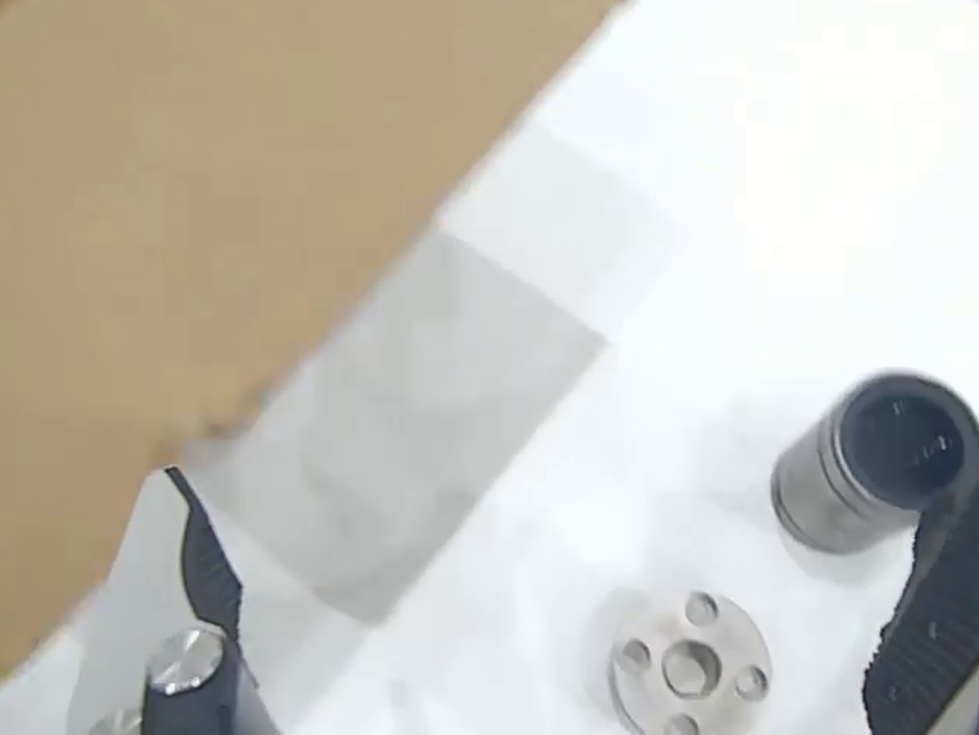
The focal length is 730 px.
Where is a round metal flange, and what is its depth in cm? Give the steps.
Position in the image: (692, 662)
Opposite edges: (615, 699), (765, 647)
Size in the image = sqrt((765 - 615)^2 + (699 - 647)^2) = 159 px
Physical size: about 6.1 cm
Distance = focal length * physical size / size in the image = 730 * 6.1 / 159 = 28.0 cm
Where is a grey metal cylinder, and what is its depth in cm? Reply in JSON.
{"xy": [894, 445], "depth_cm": 24.3}
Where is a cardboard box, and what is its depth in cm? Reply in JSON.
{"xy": [151, 43], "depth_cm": 16.6}
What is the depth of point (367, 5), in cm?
17.4
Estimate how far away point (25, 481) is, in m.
0.14
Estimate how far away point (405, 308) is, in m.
0.32
